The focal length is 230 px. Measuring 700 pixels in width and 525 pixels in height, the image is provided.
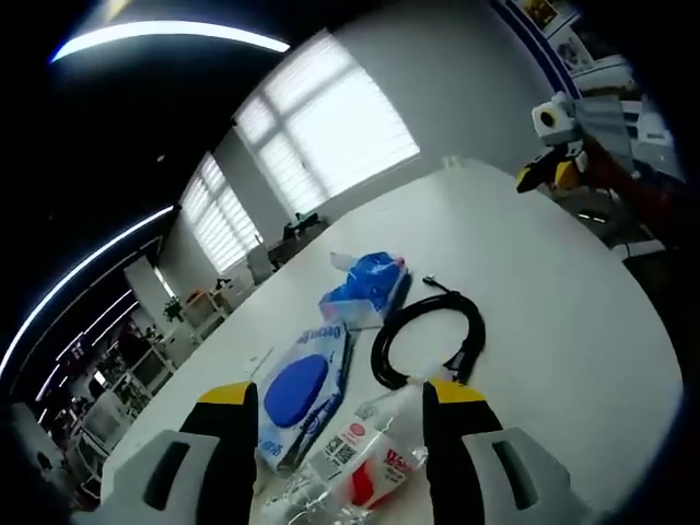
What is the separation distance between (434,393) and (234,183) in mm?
3607

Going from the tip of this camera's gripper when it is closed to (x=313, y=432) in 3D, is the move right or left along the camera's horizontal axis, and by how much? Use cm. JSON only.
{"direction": "left", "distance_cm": 2.9}

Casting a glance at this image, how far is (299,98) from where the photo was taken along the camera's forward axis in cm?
191.2

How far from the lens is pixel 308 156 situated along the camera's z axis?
229.5cm

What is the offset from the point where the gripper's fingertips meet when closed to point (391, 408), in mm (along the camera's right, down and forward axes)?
(32, 36, 8)

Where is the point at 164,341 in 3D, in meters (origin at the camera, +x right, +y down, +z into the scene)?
(-2.272, 0.815, 2.170)

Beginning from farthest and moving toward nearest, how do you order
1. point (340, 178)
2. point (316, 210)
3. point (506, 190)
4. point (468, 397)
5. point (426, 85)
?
1. point (316, 210)
2. point (340, 178)
3. point (426, 85)
4. point (506, 190)
5. point (468, 397)

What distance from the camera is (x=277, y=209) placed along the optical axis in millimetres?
2880

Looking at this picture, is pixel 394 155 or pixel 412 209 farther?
pixel 394 155

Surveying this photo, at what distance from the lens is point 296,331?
0.438m

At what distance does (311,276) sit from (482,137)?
184.8 cm

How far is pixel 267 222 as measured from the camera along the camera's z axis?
307.7 cm

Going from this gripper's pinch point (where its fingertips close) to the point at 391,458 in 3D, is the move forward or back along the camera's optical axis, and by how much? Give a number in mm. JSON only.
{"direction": "back", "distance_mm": 23}

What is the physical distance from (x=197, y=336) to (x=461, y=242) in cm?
305.9

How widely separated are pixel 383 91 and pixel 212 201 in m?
3.245

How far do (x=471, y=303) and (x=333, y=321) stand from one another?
191mm

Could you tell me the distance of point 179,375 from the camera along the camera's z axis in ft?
2.024

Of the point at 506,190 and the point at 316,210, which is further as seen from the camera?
the point at 316,210

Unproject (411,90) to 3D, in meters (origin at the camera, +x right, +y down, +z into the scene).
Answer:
(0.574, -1.612, 1.453)

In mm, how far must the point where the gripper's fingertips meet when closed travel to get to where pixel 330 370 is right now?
156

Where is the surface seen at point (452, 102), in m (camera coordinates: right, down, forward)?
(0.893, -1.458, 1.365)

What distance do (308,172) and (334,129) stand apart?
23.12 inches

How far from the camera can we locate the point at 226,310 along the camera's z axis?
9.491ft

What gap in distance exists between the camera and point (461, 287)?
28.0 centimetres

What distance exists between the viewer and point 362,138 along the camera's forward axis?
194.6cm

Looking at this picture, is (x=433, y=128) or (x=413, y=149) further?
(x=413, y=149)

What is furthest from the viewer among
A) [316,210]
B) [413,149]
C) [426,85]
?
[316,210]
